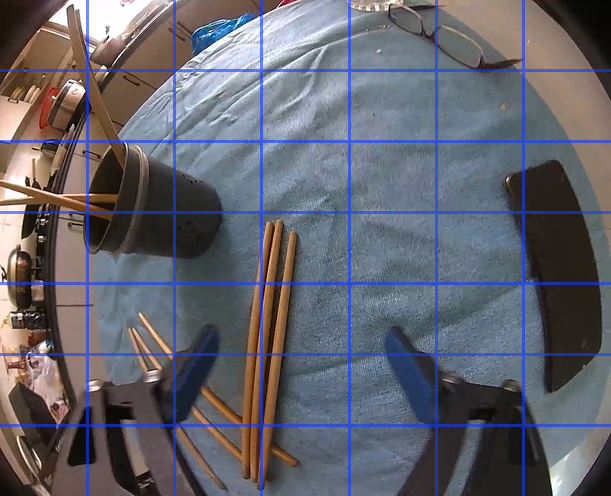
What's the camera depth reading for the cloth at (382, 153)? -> 14.5 cm
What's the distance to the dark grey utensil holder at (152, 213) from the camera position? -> 12.8 cm
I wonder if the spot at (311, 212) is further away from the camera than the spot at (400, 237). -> Yes
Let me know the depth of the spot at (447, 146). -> 12.7 cm
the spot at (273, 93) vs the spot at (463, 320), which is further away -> The spot at (273, 93)
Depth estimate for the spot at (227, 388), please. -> 18.0 cm
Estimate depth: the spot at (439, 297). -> 12.6 cm
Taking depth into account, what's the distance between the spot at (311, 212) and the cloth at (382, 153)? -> 6.7 cm
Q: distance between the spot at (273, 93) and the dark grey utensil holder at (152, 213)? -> 16.1 cm
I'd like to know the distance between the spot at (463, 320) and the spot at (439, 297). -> 2.3 cm
